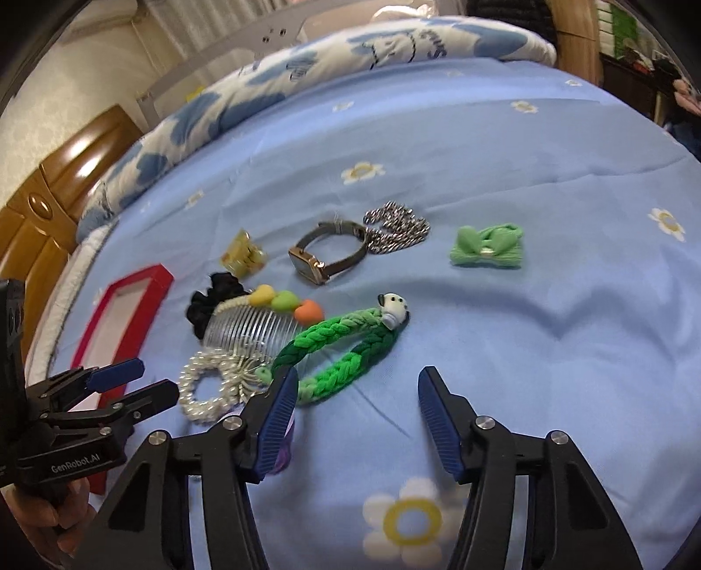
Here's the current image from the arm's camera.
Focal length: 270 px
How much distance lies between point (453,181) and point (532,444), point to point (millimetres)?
220 mm
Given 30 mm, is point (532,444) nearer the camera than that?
no
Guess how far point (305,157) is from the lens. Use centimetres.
33.3 cm
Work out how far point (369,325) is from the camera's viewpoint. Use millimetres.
150 mm
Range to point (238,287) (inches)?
7.8 in
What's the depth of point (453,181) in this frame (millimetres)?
218 mm
